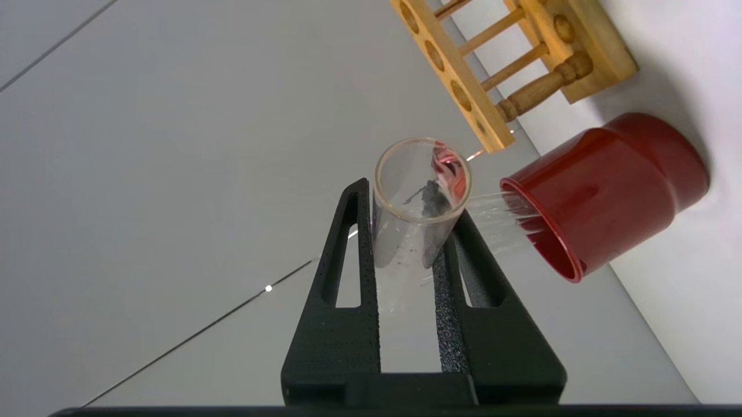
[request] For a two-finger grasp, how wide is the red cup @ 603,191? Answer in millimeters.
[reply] About 75 millimeters, judging by the image.
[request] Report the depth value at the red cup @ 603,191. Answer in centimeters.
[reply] It's roughly 21.3 centimeters from the lens.
